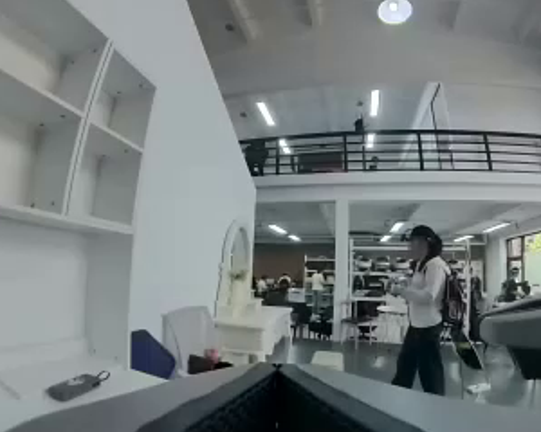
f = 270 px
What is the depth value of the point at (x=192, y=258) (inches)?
71.2
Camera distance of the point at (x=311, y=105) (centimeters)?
576.7
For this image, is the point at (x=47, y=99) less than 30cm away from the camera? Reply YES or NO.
NO
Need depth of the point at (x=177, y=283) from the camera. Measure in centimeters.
163.7
